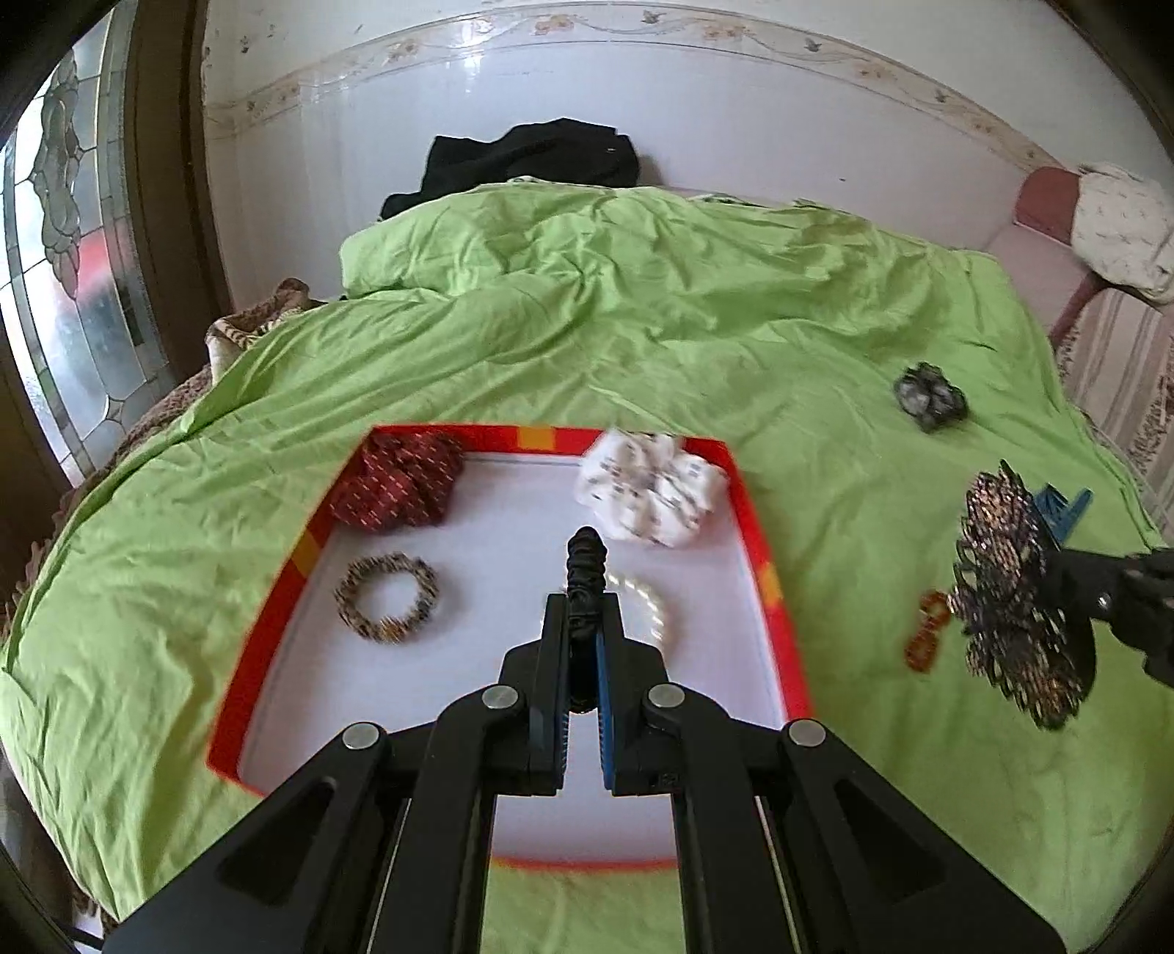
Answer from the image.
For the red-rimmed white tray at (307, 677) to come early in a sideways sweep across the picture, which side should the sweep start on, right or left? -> left
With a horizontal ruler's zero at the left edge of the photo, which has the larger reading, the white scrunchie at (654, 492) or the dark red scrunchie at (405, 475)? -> the white scrunchie
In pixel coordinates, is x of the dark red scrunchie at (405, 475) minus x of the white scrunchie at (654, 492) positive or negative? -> negative
